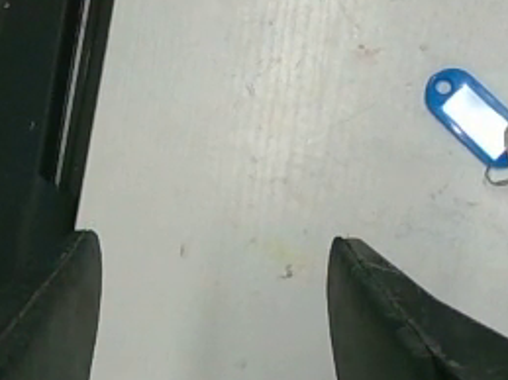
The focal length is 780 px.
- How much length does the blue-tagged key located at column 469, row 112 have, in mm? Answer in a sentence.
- The actual length of the blue-tagged key located at column 469, row 112 is close to 41 millimetres.
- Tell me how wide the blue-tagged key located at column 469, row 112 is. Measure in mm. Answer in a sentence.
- A gripper closing on the blue-tagged key located at column 469, row 112 needs an opening of about 21 millimetres.
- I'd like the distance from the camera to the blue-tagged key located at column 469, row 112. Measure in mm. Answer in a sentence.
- The depth of the blue-tagged key located at column 469, row 112 is 317 millimetres.
